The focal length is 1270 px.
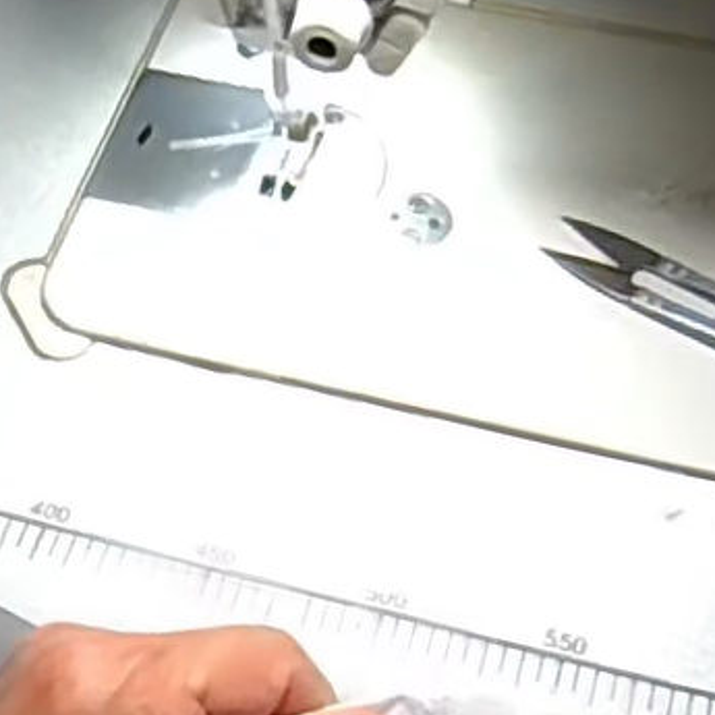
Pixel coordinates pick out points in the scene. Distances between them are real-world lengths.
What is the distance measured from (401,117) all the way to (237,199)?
0.210 feet

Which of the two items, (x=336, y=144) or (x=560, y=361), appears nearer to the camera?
(x=560, y=361)

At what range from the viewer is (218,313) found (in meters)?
0.405

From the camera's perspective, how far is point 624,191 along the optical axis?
430 millimetres

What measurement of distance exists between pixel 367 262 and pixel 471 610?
0.126m

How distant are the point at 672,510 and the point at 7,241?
22.7 cm

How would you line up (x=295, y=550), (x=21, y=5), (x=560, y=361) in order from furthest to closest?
(x=21, y=5), (x=560, y=361), (x=295, y=550)

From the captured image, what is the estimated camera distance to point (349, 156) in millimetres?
437

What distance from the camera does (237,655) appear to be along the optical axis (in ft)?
0.822

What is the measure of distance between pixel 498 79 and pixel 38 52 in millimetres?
165

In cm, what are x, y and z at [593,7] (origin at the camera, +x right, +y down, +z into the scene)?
(8.5, -12.6, 48.1)

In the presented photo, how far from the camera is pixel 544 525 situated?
14.12 inches

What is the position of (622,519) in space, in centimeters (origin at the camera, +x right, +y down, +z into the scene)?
(7.5, 4.6, 35.8)

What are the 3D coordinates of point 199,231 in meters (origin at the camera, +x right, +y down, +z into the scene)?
(-0.052, -0.041, 0.422)

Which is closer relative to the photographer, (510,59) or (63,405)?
(63,405)

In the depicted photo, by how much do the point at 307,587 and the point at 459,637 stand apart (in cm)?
4.4

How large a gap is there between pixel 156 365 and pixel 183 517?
0.179 ft

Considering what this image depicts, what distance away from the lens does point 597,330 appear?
1.309 ft

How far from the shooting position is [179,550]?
1.171 feet

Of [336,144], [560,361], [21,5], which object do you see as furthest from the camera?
[21,5]

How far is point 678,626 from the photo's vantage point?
342mm

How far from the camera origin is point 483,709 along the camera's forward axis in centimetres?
33.4

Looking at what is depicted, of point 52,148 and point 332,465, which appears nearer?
point 332,465
